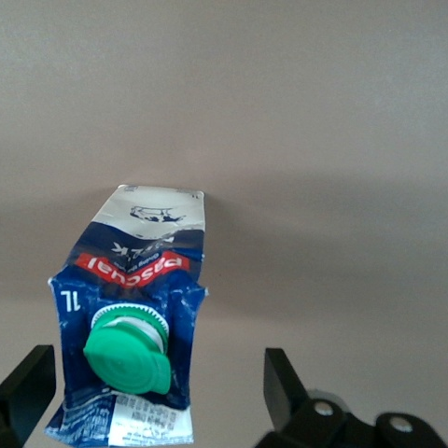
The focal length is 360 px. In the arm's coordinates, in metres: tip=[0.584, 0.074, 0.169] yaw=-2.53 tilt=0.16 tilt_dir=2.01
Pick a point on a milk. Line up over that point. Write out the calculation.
Milk: pixel (134, 316)
Where the gripper would land: (163, 356)
Gap right in the picture ≈ -0.010 m
Gap up in the picture ≈ 0.029 m
Picture right, in the arm's axes = (cos(yaw), sin(yaw)) = (cos(-2.53), sin(-2.53)) = (-0.819, -0.574)
Picture up, in the arm's axes = (-sin(yaw), cos(yaw)) = (0.574, -0.819)
Move = gap right × picture right + gap up × picture up = -0.010 × (-0.819, -0.574) + 0.029 × (0.574, -0.819) = (0.025, -0.018) m
Target = tip + move = (0.584, 0.074) + (0.025, -0.018) = (0.609, 0.056) m
Length of the move = √(0.025² + (-0.018)²) = 0.031 m
Lined up before moving (within 0.02 m)? 0.031 ≥ 0.02, so no
